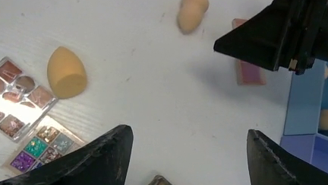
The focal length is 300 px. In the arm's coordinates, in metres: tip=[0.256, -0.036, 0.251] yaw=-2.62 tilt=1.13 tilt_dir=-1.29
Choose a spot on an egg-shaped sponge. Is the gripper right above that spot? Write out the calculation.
Egg-shaped sponge: pixel (67, 73)
Where the gripper would land: (106, 148)
Gap right in the picture ≈ -0.052 m
Gap up in the picture ≈ 0.077 m
Picture right, in the arm's axes = (cos(yaw), sin(yaw)) = (cos(-2.62), sin(-2.62)) = (-0.867, -0.498)
Picture up, in the arm's axes = (-sin(yaw), cos(yaw)) = (0.498, -0.867)
Move = gap right × picture right + gap up × picture up = -0.052 × (-0.867, -0.498) + 0.077 × (0.498, -0.867) = (0.083, -0.041) m
New position = tip + move = (0.256, -0.036) + (0.083, -0.041) = (0.339, -0.077) m
Length of the move = √(0.083² + (-0.041)²) = 0.093 m
Lined up (within 0.02 m)? 0.093 ≥ 0.02, so no
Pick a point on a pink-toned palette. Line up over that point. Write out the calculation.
Pink-toned palette: pixel (6, 99)
Where the gripper would land: (106, 148)
Gap right in the picture ≈ -0.109 m
Gap up in the picture ≈ 0.050 m
Picture right, in the arm's axes = (cos(yaw), sin(yaw)) = (cos(-2.62), sin(-2.62)) = (-0.867, -0.498)
Picture up, in the arm's axes = (-sin(yaw), cos(yaw)) = (0.498, -0.867)
Move = gap right × picture right + gap up × picture up = -0.109 × (-0.867, -0.498) + 0.050 × (0.498, -0.867) = (0.119, 0.011) m
New position = tip + move = (0.256, -0.036) + (0.119, 0.011) = (0.375, -0.025) m
Length of the move = √(0.119² + 0.011²) = 0.120 m
Lined up to begin with (within 0.02 m)? 0.120 ≥ 0.02, so no
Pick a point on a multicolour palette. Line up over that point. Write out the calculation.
Multicolour palette: pixel (41, 146)
Where the gripper would land: (106, 148)
Gap right in the picture ≈ -0.070 m
Gap up in the picture ≈ 0.000 m
Picture right, in the arm's axes = (cos(yaw), sin(yaw)) = (cos(-2.62), sin(-2.62)) = (-0.867, -0.498)
Picture up, in the arm's axes = (-sin(yaw), cos(yaw)) = (0.498, -0.867)
Move = gap right × picture right + gap up × picture up = -0.070 × (-0.867, -0.498) + 0.000 × (0.498, -0.867) = (0.061, 0.035) m
New position = tip + move = (0.256, -0.036) + (0.061, 0.035) = (0.317, -0.001) m
Length of the move = √(0.061² + 0.035²) = 0.070 m
Lined up to begin with (within 0.02 m)? 0.070 ≥ 0.02, so no
